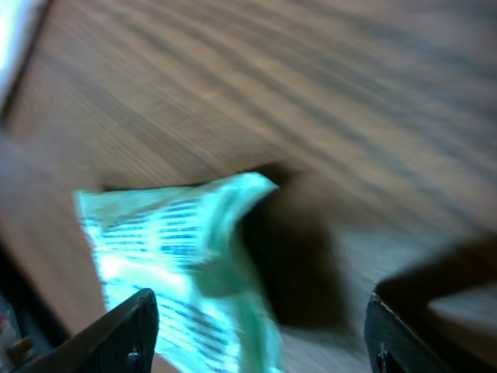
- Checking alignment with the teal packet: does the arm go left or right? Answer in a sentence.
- Aligning the TCP with the teal packet requires a shift to the left.
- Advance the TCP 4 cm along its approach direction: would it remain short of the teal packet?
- Nope
